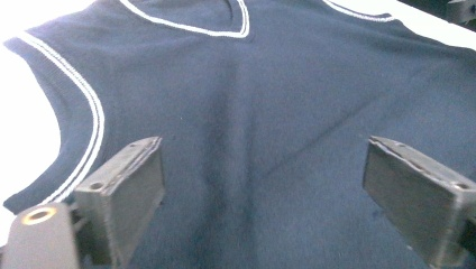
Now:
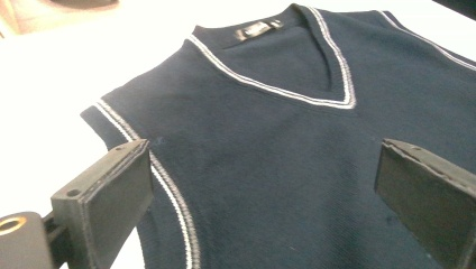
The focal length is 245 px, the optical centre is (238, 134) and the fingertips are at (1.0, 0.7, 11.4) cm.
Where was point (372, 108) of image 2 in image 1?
[262, 37]
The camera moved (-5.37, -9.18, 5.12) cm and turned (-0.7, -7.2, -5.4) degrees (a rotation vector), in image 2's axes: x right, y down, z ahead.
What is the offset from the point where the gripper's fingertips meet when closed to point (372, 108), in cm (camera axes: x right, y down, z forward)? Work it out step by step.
In image 1: (262, 37)
Lens distortion: small
With the camera's turn undone = (262, 37) rotated by (0.7, 7.2, 5.4) degrees = (303, 35)
Shift in y = 35 - 108 = -73 px
Pixels from centre = 35 - 134 = -99 px
Depth = (focal length * move down - pixels from centre * move ahead) / shift = (245 * (-9.18) - (-99) * 5.12) / (-73) = (-2249.1 - (-506.88)) / (-73) = -1742.22 / (-73) = 23.9 cm
Right of the camera = (x - centre x) * depth / focal length = (372 - 238) * 23.9 / 245 = 13.1 cm
Down from the camera = (y - centre y) * depth / focal length = (108 - 134) * 23.9 / 245 = -2.5 cm
Offset = (right, down, depth) - fingertips = (13.1, -2.5, 23.9) - (1.0, 0.7, 11.4) = (12.1, -3.2, 12.5) cm
Between the fingers? no
